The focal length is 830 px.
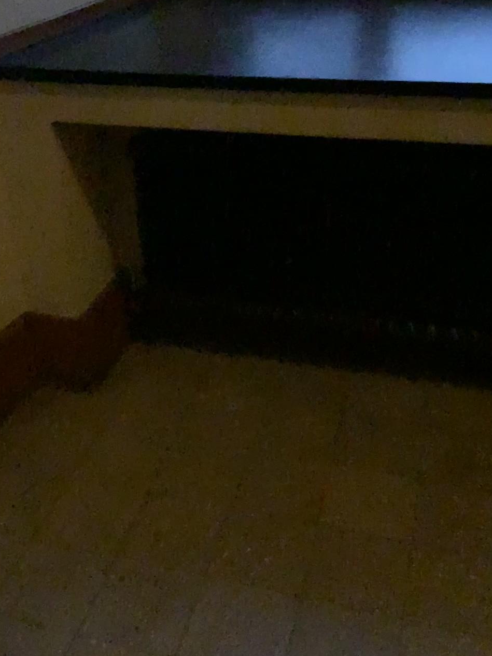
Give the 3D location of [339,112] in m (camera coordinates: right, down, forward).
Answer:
(0.20, -0.46, 1.75)

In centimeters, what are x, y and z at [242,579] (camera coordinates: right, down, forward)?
(-1, 52, 177)

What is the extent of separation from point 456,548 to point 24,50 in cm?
152

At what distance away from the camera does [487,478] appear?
2.00m

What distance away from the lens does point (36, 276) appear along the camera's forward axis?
2.20 metres

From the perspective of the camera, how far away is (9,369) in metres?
2.21

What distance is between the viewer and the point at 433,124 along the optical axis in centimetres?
171

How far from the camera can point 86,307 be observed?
229 cm

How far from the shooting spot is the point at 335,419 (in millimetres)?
2197

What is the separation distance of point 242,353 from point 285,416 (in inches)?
12.1

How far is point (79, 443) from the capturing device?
213cm

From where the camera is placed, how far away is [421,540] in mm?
1846

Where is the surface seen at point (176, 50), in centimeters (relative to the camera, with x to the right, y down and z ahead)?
(-21, -86, 251)

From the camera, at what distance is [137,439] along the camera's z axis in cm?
215

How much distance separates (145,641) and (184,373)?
0.89 metres
